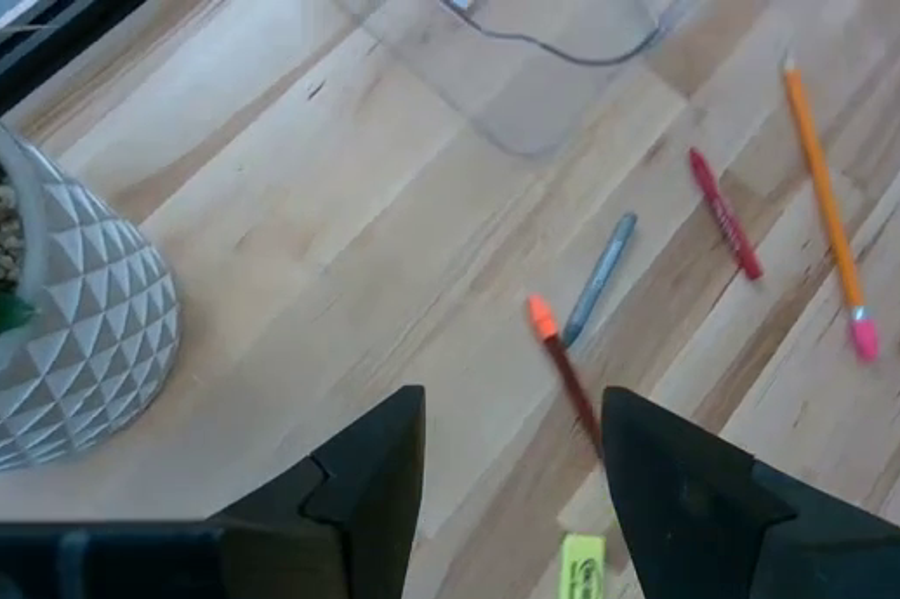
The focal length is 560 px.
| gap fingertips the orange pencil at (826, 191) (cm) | 33 |
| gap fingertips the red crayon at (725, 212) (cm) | 28 |
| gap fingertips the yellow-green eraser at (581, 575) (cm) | 21 |
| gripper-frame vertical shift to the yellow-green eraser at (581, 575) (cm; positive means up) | -17 |
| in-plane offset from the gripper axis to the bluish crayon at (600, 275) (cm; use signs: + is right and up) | 6, -3 |
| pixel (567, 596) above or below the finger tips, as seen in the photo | below |
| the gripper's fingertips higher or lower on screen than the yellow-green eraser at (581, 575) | higher |
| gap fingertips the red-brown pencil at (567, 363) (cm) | 20 |
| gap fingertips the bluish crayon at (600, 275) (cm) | 22 |
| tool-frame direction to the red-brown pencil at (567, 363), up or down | down |
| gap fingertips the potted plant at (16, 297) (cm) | 16 |
